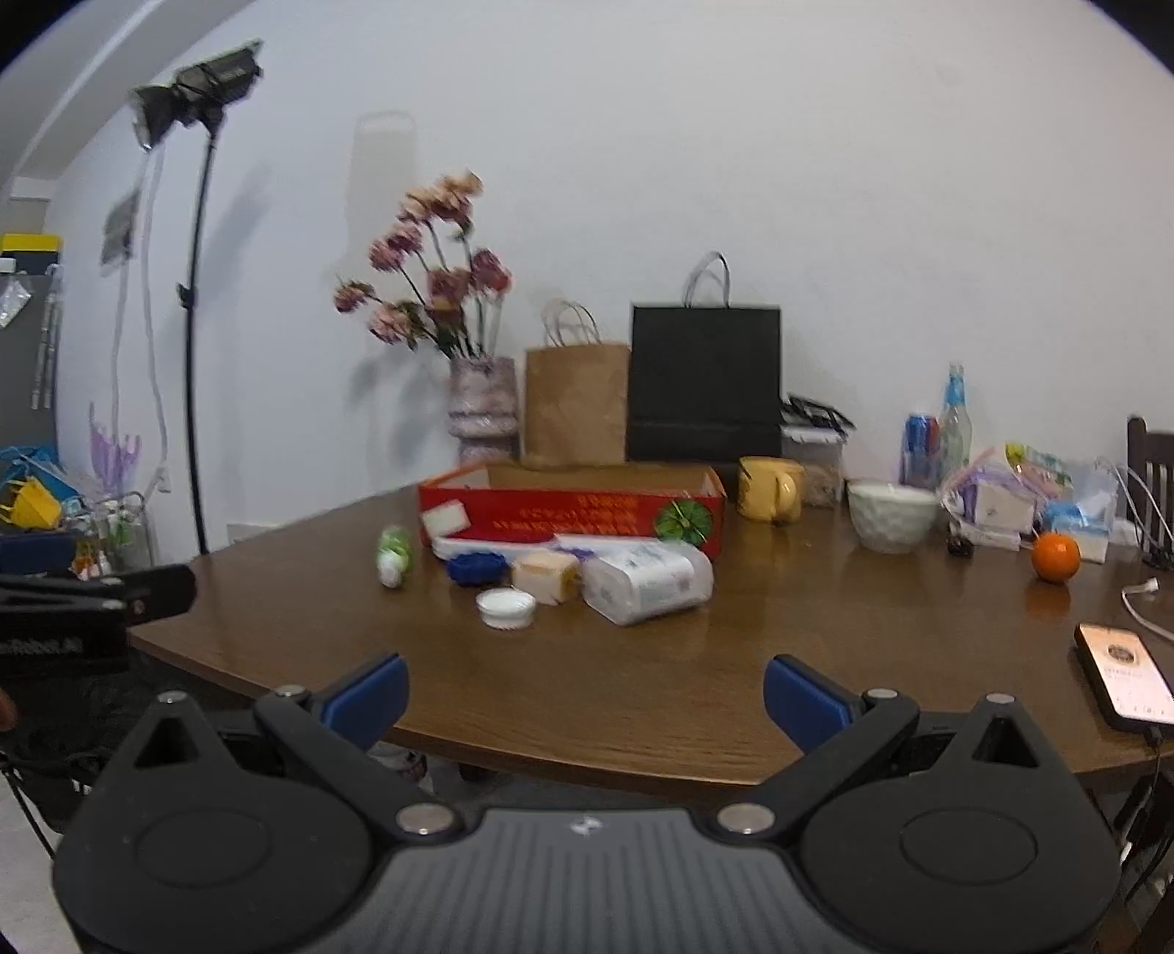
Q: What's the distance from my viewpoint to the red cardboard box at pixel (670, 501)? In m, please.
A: It's 0.545 m away.
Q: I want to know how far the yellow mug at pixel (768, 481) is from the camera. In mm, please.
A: Its depth is about 735 mm.
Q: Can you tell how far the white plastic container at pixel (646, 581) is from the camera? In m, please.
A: Maybe 0.398 m.
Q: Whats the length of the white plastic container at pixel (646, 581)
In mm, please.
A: I'd put the white plastic container at pixel (646, 581) at 103 mm.
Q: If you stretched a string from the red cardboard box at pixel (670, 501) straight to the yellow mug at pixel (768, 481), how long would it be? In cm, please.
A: Just about 25.7 cm.
